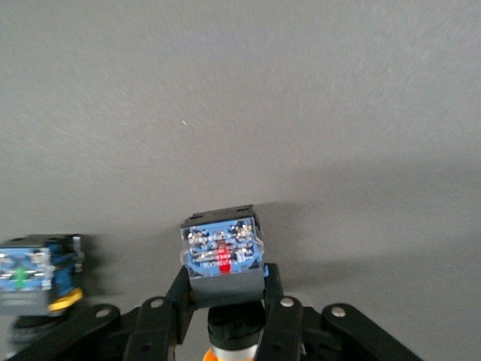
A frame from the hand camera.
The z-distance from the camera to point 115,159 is 178 millimetres.
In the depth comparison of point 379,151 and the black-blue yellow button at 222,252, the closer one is the black-blue yellow button at 222,252.
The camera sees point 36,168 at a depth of 181 millimetres.
